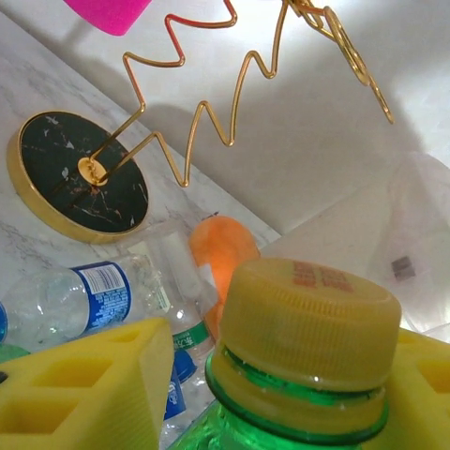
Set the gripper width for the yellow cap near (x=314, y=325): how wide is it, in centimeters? Approximately 3.1 centimeters.
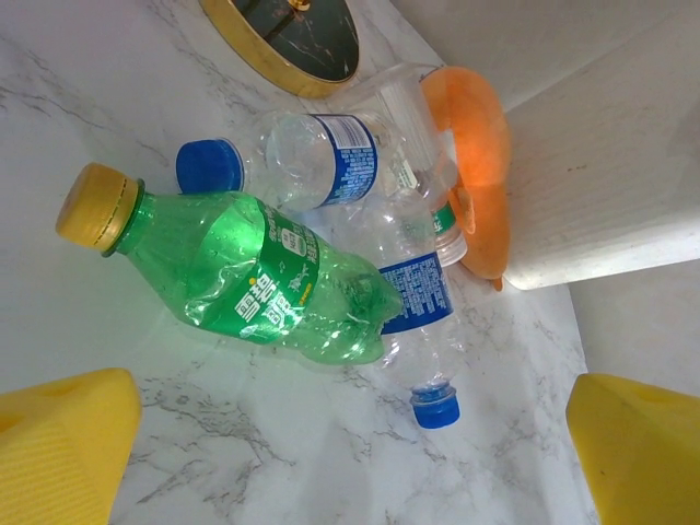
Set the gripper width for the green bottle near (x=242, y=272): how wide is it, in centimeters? Approximately 5.8 centimeters.
